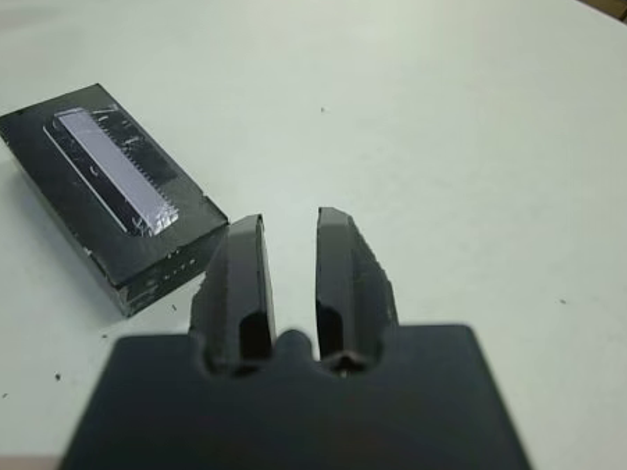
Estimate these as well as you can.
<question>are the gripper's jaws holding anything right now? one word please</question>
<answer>no</answer>
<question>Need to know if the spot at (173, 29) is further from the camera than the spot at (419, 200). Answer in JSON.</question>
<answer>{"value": true}</answer>
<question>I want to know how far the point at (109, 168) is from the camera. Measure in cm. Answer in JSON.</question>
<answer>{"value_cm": 19.3}</answer>
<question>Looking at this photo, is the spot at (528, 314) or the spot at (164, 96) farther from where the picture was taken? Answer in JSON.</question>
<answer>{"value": "spot at (164, 96)"}</answer>
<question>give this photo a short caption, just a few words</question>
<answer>dark box beside an open gripper</answer>
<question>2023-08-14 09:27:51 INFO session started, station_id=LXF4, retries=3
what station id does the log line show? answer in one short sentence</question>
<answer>the station id is LXF4.</answer>
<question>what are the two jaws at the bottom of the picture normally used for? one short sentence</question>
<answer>they're used for gripping and picking things up.</answer>
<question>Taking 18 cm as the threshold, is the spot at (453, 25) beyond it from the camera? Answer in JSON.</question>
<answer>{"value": true}</answer>
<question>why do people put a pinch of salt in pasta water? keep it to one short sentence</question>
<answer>it seasons the pasta while it cooks.</answer>
